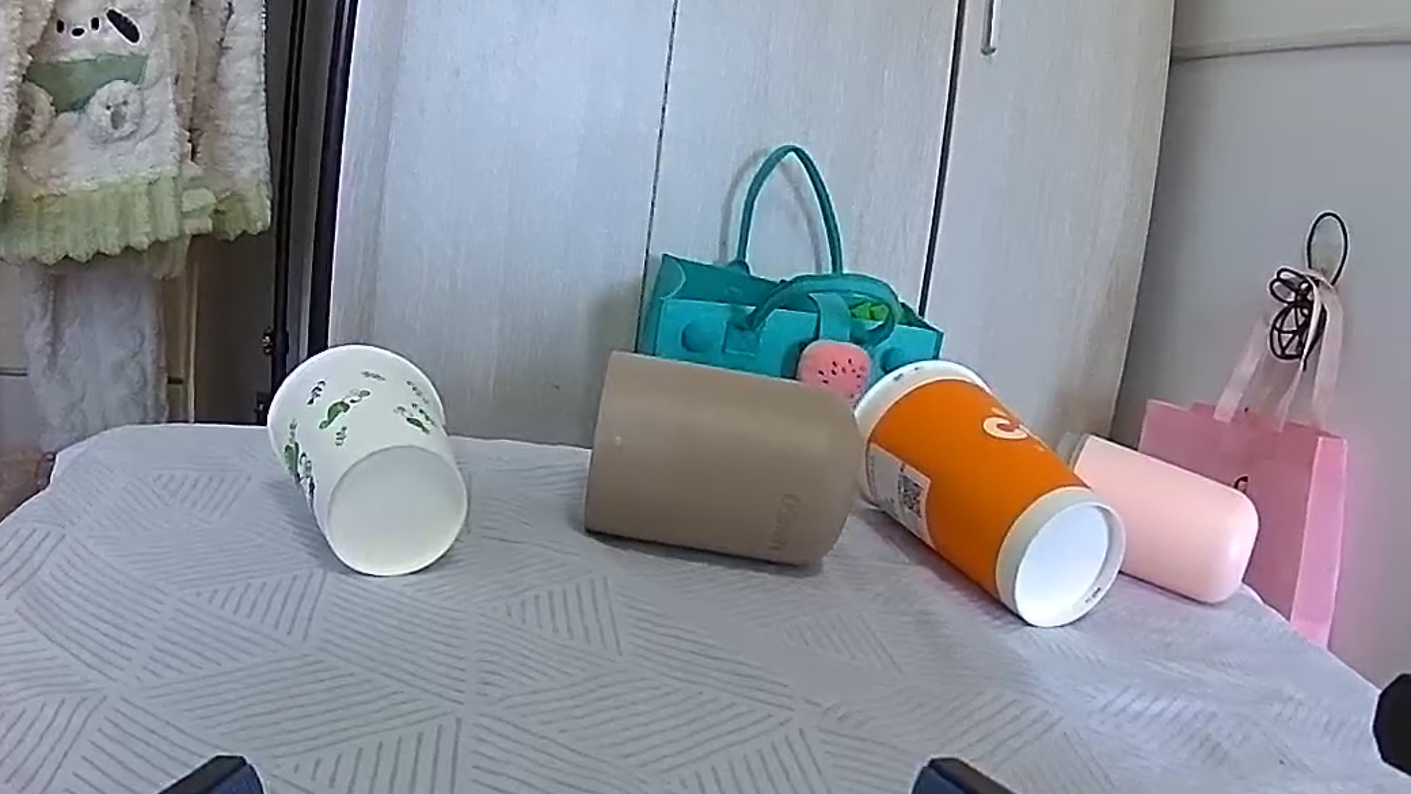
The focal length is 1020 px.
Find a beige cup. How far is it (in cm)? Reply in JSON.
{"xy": [703, 460], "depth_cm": 38.1}
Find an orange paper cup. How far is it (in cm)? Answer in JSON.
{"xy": [959, 473], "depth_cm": 41.0}
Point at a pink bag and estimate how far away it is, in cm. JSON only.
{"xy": [1292, 467], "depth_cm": 82.6}
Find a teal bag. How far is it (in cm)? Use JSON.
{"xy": [711, 314], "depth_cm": 90.6}
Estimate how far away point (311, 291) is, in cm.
102.6
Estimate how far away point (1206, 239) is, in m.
1.067
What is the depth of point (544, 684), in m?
0.296
